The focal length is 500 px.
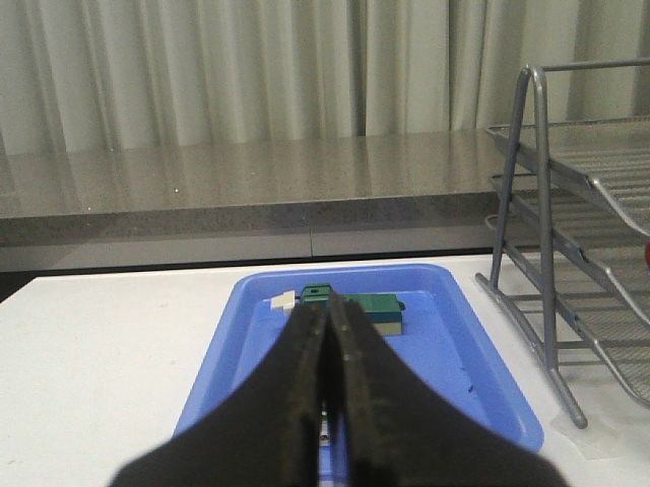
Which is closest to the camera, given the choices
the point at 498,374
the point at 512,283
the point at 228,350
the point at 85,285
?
the point at 498,374

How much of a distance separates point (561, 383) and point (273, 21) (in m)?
1.013

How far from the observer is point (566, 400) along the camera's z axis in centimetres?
40.6

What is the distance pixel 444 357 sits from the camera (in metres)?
0.483

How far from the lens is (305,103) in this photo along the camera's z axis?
1.222m

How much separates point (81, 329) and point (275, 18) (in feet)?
2.781

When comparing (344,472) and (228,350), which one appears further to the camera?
(228,350)

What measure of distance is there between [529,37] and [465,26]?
172 mm

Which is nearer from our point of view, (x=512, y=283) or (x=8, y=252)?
(x=512, y=283)

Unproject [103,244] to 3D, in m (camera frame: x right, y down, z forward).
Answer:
(-0.326, 0.034, 0.734)

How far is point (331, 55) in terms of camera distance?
119.5 cm

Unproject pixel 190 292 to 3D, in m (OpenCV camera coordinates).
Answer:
(-0.180, 0.096, 0.664)

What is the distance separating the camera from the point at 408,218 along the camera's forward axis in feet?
2.355

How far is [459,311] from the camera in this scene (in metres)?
0.515

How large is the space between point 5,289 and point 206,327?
1.290ft

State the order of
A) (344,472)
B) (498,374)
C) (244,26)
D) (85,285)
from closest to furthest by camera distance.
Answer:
(344,472) < (498,374) < (85,285) < (244,26)

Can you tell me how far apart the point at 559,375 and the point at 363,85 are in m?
0.924

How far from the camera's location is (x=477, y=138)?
1106 millimetres

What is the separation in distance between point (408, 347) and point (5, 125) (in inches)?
46.42

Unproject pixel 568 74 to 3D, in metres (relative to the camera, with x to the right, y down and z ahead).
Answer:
(0.574, -0.347, 1.189)

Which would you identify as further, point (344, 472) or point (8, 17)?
point (8, 17)

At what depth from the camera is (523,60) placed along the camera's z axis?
122.5 cm

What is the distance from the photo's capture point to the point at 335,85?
3.974 ft
